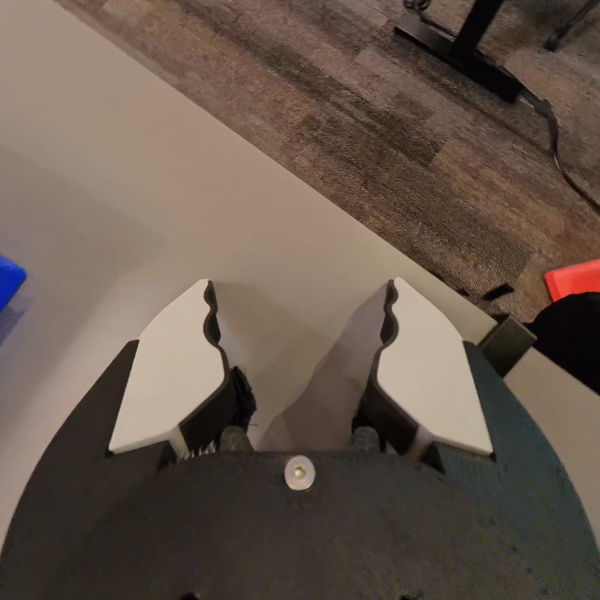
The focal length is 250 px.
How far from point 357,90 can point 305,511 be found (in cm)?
132.5

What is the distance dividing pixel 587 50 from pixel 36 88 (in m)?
1.826

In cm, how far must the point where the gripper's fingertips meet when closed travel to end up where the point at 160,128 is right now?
12.8

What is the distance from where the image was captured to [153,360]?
0.256 feet

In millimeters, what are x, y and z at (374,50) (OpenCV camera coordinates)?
(307, -1025, 1033)

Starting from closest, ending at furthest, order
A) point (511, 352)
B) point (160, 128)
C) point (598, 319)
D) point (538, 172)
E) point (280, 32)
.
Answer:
1. point (511, 352)
2. point (160, 128)
3. point (598, 319)
4. point (538, 172)
5. point (280, 32)

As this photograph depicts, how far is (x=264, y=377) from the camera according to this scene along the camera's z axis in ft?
0.445

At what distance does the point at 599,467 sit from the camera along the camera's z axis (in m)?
0.127

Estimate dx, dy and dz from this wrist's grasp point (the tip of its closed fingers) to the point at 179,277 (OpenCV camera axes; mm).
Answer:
(-69, -3, 0)

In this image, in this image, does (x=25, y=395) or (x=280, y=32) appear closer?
(x=25, y=395)

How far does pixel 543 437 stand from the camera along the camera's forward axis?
2.30 inches

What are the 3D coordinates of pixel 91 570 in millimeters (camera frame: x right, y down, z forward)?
(-32, 41, 38)

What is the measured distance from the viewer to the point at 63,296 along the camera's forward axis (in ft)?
0.466

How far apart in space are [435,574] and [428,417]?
30 millimetres

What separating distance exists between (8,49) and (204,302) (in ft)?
0.743

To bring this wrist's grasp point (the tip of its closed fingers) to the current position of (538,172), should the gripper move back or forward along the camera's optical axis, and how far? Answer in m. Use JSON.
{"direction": "forward", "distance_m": 0.819}

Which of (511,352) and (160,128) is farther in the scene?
(160,128)

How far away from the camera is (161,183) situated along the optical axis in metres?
0.150

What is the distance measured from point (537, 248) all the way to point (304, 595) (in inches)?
49.77

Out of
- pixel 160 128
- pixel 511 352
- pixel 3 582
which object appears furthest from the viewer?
pixel 160 128

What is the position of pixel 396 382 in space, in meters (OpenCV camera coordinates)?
(0.027, 0.023, 0.071)

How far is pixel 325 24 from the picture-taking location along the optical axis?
3.447ft

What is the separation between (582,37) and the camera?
40.74 inches

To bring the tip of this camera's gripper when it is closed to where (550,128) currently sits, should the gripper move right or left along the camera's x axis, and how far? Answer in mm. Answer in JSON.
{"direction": "right", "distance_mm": 977}

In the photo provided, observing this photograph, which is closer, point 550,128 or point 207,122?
point 207,122

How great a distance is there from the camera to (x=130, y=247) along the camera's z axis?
14.5 centimetres

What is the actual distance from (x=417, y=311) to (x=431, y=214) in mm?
1008
